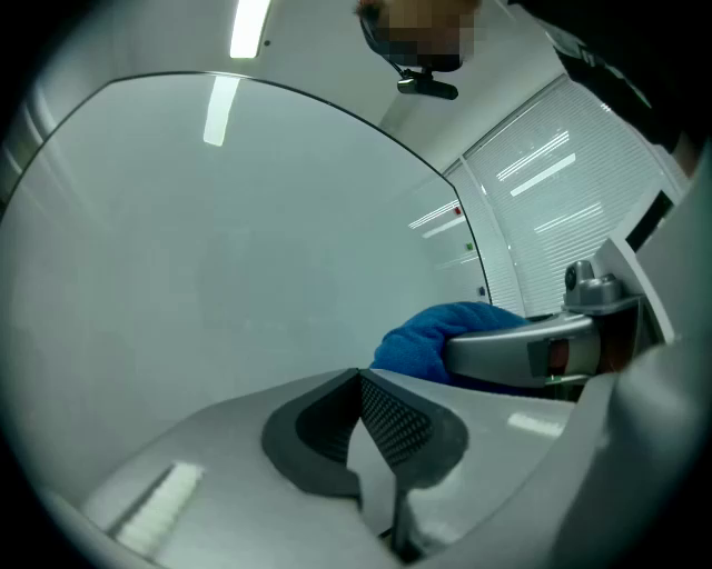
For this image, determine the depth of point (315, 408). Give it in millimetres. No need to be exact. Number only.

62

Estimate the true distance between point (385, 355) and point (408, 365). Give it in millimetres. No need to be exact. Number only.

16

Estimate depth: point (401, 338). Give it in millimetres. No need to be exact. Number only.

100

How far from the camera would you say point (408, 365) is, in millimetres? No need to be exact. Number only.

88

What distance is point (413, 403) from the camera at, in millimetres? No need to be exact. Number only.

61

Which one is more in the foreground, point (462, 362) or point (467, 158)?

point (462, 362)

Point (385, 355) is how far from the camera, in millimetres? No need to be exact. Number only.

99

